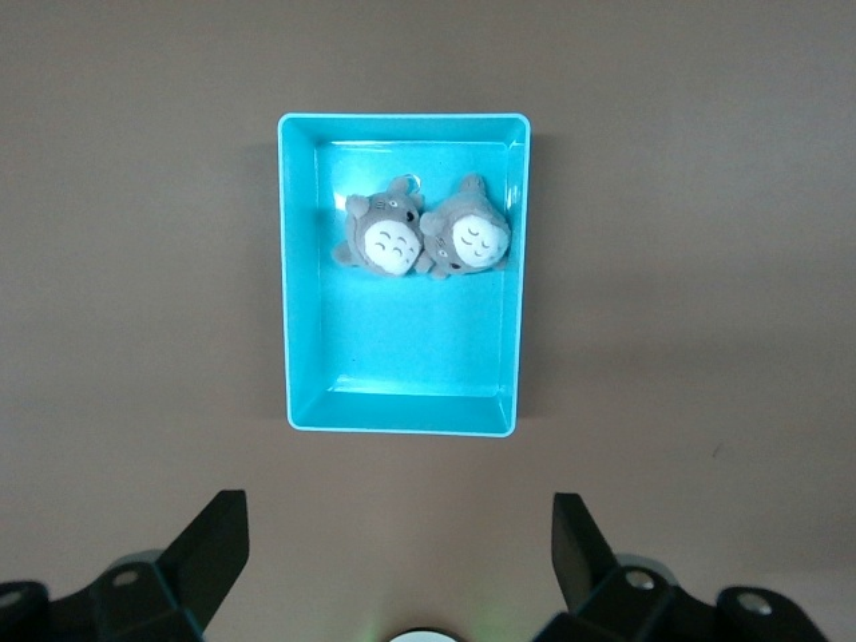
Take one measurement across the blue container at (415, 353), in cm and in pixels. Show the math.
True span ≈ 32.5 cm
Edges: (404, 115), (404, 432)
Span in the image = 432 − 115 = 317 px
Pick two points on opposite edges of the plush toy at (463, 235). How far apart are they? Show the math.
True span ≈ 11.3 cm
Edges: (461, 272), (469, 174)
Span in the image = √((469 − 461)² + (272 − 174)²) = 98 px
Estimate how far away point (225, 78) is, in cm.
58.3
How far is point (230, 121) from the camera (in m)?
0.59
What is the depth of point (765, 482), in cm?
64.7
